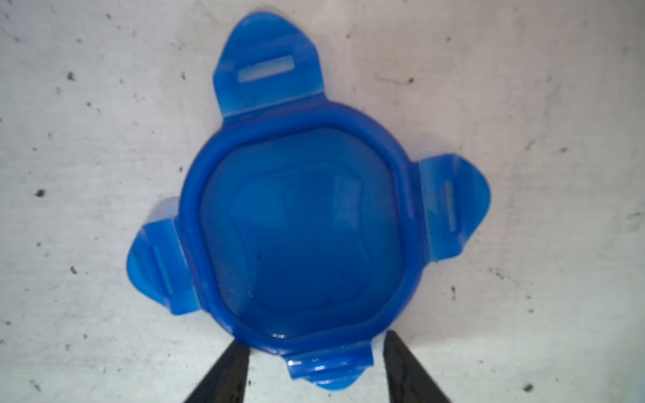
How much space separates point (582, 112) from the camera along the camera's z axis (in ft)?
0.281

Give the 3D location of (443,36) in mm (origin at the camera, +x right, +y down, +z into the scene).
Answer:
(40, -51, 80)

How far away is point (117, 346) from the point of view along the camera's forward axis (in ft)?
0.315

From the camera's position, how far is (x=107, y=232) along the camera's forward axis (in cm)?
8.7

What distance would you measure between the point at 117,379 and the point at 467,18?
0.194 meters

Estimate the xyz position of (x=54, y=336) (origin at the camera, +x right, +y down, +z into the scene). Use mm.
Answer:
(-117, 55, 94)

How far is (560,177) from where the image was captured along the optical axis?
0.292 feet

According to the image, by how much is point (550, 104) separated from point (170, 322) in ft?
0.545

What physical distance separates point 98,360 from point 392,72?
0.541ft

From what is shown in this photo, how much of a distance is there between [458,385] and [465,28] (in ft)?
0.442

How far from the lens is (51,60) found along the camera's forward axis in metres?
0.077

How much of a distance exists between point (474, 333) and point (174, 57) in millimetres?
154

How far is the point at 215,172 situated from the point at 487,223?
10.2cm

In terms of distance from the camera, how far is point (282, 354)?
0.268 ft

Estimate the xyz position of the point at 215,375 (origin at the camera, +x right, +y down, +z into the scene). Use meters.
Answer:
(-0.033, 0.050, 0.068)

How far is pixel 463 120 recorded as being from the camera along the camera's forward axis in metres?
0.085

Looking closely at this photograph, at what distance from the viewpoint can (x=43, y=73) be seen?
0.254ft

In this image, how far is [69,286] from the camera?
91 millimetres
